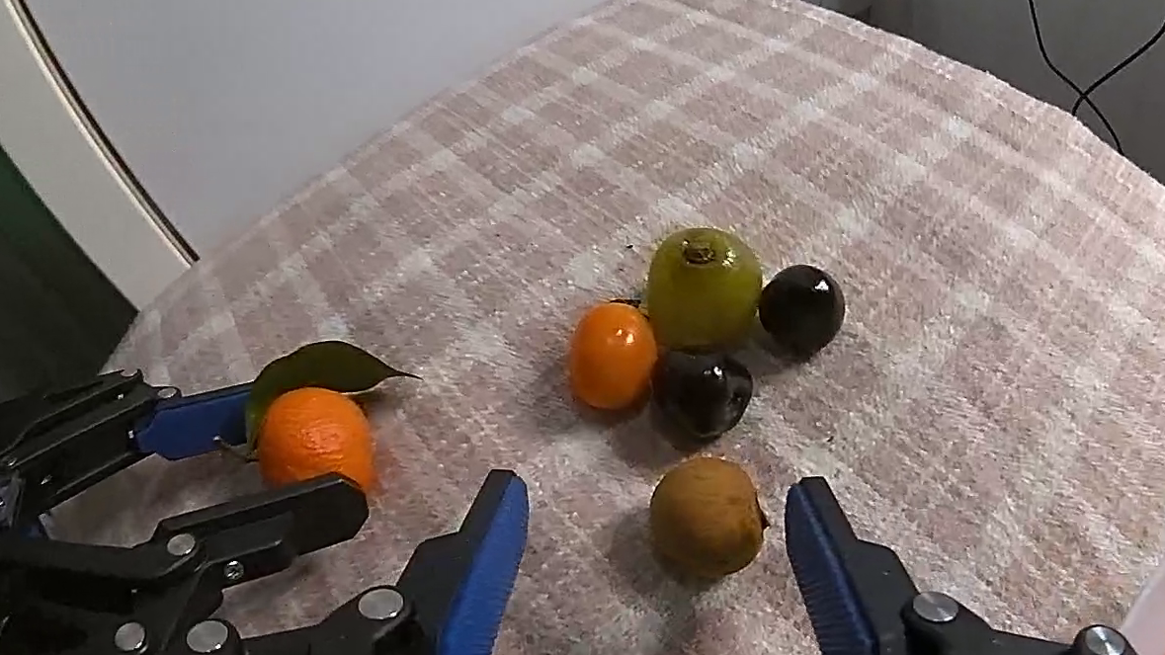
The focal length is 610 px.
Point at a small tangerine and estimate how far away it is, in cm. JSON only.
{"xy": [613, 355], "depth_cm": 15.7}
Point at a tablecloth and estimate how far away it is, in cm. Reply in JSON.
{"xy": [993, 224], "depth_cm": 18.6}
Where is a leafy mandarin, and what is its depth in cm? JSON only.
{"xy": [316, 439], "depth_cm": 13.7}
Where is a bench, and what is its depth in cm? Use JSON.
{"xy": [993, 303], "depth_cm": 16.8}
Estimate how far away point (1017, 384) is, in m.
0.152
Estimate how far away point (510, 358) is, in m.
0.179
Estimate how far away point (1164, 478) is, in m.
0.125
